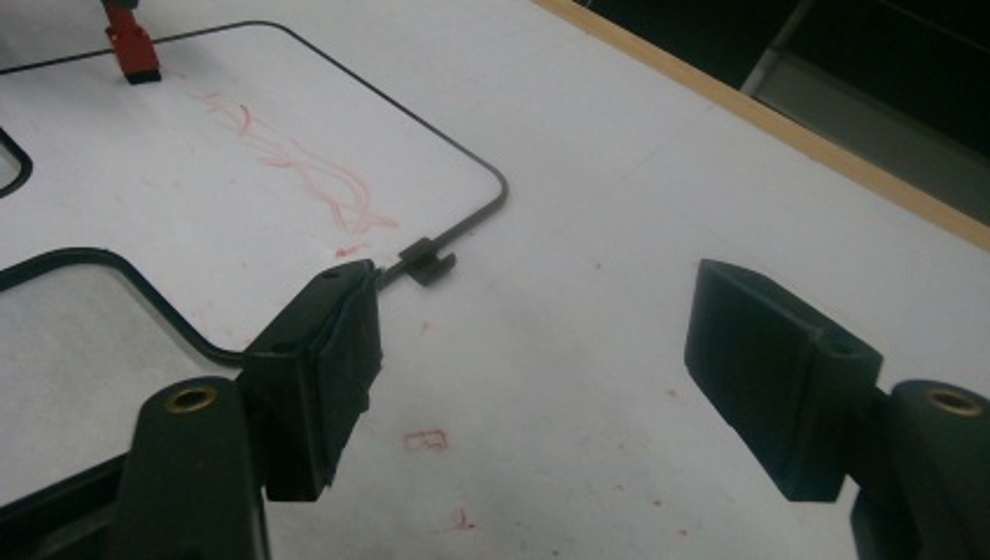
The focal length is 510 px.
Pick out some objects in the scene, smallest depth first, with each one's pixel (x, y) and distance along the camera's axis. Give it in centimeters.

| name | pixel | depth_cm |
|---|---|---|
| black wire frame | [64, 257] | 17.8 |
| red clamp | [136, 54] | 23.5 |

